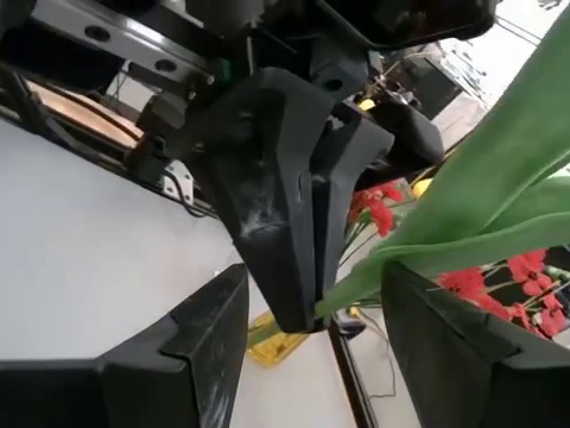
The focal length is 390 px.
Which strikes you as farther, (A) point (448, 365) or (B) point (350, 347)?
(B) point (350, 347)

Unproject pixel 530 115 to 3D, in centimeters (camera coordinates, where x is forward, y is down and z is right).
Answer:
(9.8, -2.5, 6.2)

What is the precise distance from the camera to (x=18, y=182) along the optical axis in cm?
43.2

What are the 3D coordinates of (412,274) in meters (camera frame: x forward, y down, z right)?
(0.096, 0.015, 0.032)

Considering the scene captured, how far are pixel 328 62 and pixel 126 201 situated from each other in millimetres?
464

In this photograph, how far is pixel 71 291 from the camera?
39.2 cm

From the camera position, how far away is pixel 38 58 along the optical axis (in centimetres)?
10.6

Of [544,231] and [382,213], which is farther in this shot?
[382,213]

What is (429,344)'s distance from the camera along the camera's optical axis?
0.078 metres

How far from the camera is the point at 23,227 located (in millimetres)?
401

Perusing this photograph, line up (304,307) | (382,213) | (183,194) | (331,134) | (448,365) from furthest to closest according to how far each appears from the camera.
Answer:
(183,194)
(382,213)
(331,134)
(304,307)
(448,365)

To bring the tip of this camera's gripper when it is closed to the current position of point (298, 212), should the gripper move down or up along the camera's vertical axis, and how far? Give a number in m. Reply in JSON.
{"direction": "up", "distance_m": 0.020}

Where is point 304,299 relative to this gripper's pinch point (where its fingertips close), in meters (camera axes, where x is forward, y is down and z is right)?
(0.017, 0.009, -0.003)

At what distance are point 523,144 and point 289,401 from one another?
479 millimetres

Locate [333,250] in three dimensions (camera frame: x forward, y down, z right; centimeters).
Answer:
(13.9, 1.3, 1.7)

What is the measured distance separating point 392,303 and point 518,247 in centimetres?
4.3

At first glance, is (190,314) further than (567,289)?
No

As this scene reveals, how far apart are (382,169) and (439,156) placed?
0.028 metres

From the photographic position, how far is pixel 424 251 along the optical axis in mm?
114

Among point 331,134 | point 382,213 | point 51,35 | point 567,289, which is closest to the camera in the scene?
point 51,35

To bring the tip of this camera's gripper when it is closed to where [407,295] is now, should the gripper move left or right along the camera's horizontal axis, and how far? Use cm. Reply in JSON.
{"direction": "right", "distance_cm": 1.9}

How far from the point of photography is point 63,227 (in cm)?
43.5

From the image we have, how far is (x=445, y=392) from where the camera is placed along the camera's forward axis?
72mm

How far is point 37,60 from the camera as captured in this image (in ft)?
0.349

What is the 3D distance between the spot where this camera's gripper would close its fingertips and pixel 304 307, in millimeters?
20

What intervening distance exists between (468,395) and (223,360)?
4.4cm
